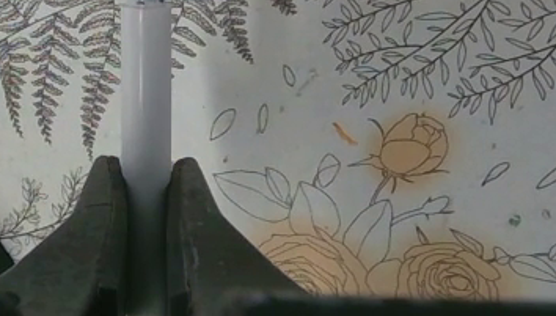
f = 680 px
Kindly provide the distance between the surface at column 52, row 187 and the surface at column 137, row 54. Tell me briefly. Around 13.8 centimeters.
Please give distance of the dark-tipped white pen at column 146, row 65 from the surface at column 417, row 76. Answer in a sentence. My estimate is 9.9 centimeters.
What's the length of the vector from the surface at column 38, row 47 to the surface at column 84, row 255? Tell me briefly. About 15.9 centimeters apart.
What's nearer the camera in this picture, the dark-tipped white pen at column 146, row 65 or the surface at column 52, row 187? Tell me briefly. the dark-tipped white pen at column 146, row 65
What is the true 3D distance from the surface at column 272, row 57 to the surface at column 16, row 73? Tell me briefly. ~9.6 centimeters
